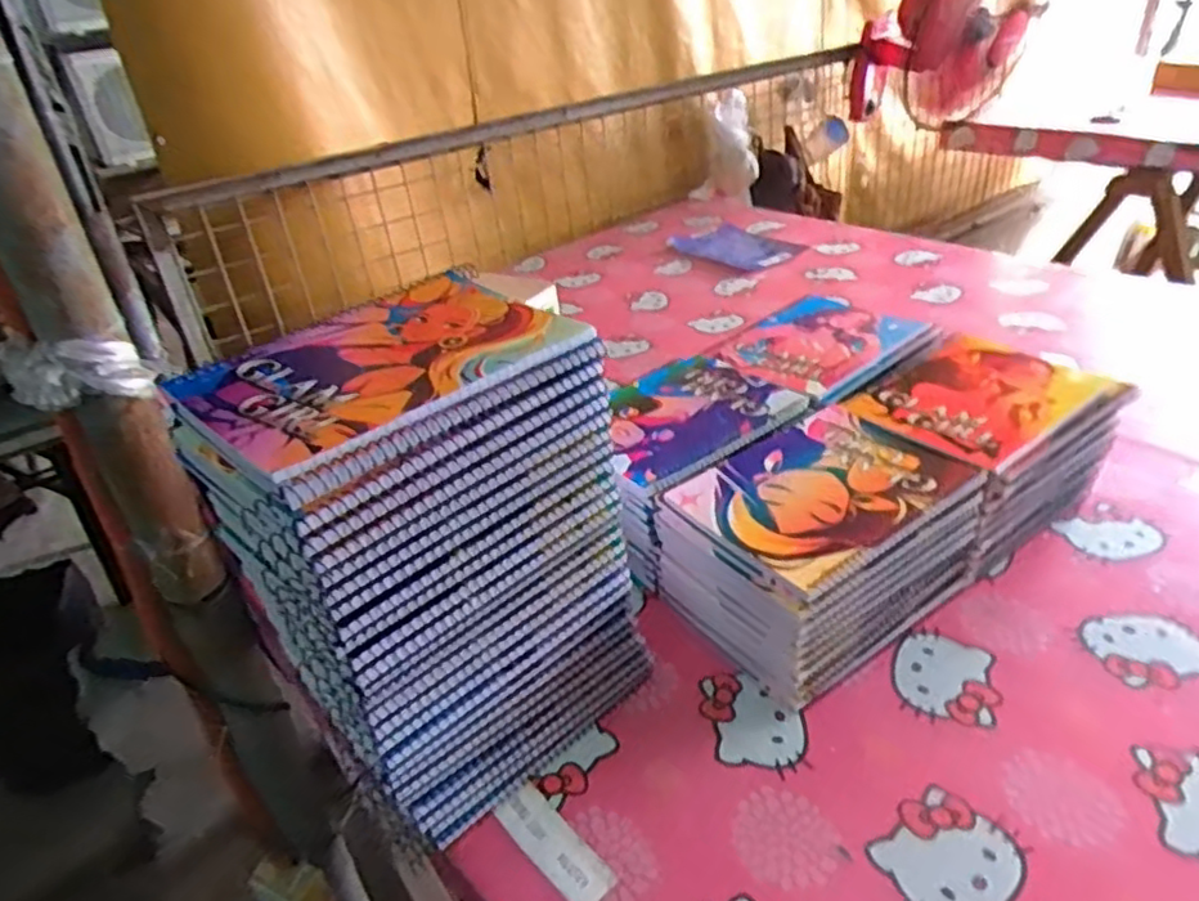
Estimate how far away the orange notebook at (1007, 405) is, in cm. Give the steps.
Edge pixels: (843, 403), (1135, 390)
True span ≈ 26.2 cm
Span in pixels = √((1135 − 843)² + (403 − 390)²) = 292 px
Focal length ≈ 780 px
Depth = focal length × true span ÷ span in pixels = 780 × 26.2 ÷ 292 = 70.0 cm
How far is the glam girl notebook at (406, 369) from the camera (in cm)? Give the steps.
Edge pixels: (165, 391), (595, 333)
True span ≈ 24.5 cm
Span in pixels = √((595 − 165)² + (391 − 333)²) = 434 px
Depth = focal length × true span ÷ span in pixels = 780 × 24.5 ÷ 434 = 44.0 cm
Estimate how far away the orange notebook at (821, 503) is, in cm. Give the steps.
Edge pixels: (661, 505), (984, 474)
True span ≈ 25.2 cm
Span in pixels = √((984 − 661)² + (505 − 474)²) = 324 px
Depth = focal length × true span ÷ span in pixels = 780 × 25.2 ÷ 324 = 60.7 cm
